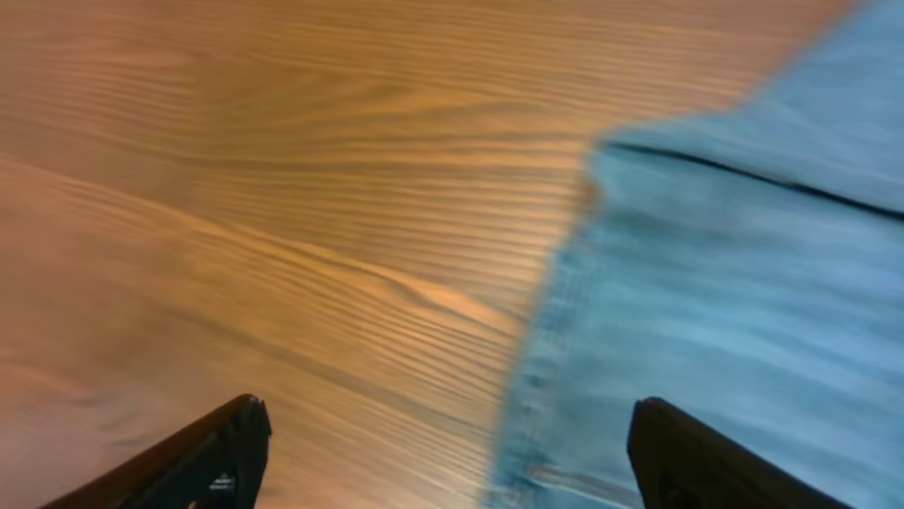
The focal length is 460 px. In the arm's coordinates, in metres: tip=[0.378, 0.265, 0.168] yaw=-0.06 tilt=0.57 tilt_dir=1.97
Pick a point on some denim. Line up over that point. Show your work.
Denim: at (723, 301)
Where the gripper would land: (531, 336)
Error right in the image ~ 0.099 m
Error up in the image ~ 0.021 m
Image right, in the arm's axes = (cos(yaw), sin(yaw)) = (cos(-0.06), sin(-0.06)) = (0.998, -0.060)
Image up, in the arm's axes = (-sin(yaw), cos(yaw)) = (0.060, 0.998)
Move = error right * image right + error up * image up = 0.099 * (0.998, -0.060) + 0.021 * (0.060, 0.998) = (0.100, 0.015) m
New position = tip + move = (0.378, 0.265) + (0.100, 0.015) = (0.478, 0.280) m
Length of the move = sqrt(0.100**2 + 0.015**2) = 0.101 m
Already lined up (within 0.02 m)? 0.101 >= 0.02, so no
